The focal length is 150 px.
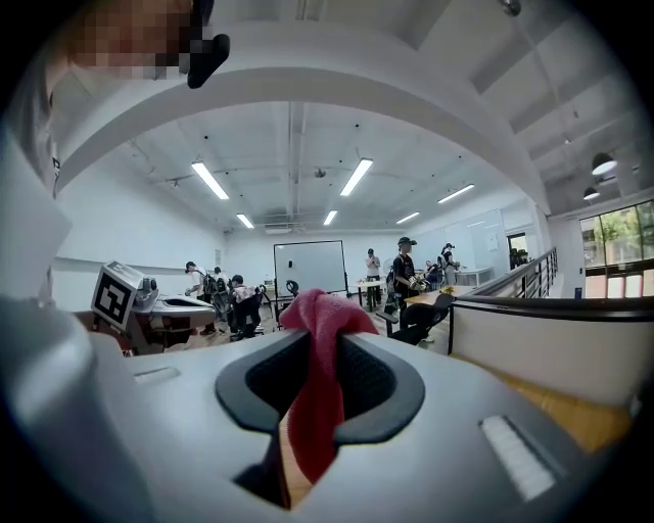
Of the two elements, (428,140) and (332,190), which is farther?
(332,190)

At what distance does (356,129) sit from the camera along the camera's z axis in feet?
7.751

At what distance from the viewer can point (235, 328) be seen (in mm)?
2545

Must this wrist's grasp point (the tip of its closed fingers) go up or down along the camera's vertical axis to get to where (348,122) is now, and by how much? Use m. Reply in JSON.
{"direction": "up", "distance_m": 2.412}

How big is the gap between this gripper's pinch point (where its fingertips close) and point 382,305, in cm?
477.0

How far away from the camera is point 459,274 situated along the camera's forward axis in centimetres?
396.7

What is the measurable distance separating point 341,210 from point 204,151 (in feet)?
15.624

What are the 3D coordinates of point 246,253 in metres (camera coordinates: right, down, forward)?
(-2.933, -0.078, 5.305)

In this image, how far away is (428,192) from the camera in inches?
185.68

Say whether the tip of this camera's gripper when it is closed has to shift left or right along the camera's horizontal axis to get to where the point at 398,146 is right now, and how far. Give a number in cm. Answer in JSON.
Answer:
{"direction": "right", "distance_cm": 157.2}

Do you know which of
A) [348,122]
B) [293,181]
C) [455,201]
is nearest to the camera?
[348,122]

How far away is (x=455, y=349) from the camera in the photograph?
54.9 centimetres

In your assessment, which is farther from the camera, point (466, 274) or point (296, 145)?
point (466, 274)

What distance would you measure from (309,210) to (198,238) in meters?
3.803

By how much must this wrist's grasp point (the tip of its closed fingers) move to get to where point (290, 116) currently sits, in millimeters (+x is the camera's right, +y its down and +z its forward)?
(-526, -2126, 1697)

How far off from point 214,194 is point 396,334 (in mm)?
4712

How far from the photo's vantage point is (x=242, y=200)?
160.81 inches

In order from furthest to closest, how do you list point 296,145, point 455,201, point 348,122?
point 455,201 → point 296,145 → point 348,122

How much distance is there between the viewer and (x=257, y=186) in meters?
3.579

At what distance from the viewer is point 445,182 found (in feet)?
13.201

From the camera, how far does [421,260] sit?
5550 millimetres

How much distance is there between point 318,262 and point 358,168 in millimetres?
1735

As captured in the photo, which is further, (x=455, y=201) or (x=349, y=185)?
(x=455, y=201)

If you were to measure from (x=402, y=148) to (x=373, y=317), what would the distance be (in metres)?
3.973

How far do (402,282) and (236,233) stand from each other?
5.689 m

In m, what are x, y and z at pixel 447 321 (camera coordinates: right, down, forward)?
(2.344, 1.273, 2.420)

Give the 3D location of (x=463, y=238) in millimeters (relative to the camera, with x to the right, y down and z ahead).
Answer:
(4436, -566, 4020)
